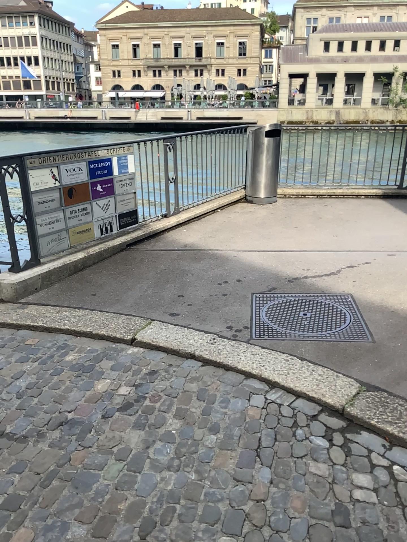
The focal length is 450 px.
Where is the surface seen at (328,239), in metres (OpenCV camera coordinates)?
(1.35, -0.28, 4.84)

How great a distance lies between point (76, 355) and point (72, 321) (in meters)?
0.49

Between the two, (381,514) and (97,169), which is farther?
(97,169)

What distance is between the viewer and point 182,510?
1.81m

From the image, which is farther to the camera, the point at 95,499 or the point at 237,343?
the point at 237,343

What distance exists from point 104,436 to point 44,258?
7.98 ft

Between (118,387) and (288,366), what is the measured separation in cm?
104

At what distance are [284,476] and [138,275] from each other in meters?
2.63

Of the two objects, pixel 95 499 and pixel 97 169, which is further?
pixel 97 169

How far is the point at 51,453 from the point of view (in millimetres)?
2154

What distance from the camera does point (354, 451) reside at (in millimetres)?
2143

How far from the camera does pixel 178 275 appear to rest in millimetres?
4254

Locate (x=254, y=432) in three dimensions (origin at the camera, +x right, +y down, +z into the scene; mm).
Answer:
(261, 843, 2271)

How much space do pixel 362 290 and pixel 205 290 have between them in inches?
52.2

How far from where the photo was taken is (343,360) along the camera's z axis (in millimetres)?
2828

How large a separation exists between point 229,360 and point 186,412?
58cm

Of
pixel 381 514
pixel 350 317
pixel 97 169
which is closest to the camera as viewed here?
pixel 381 514

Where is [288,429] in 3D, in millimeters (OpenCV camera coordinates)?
(434, 836, 2279)

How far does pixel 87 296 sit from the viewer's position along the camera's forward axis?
3891 mm

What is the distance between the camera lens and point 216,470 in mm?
2025

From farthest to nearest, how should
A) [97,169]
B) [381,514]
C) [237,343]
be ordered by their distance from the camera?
[97,169], [237,343], [381,514]

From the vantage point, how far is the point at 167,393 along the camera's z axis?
261 centimetres

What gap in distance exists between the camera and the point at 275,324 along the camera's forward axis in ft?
10.9
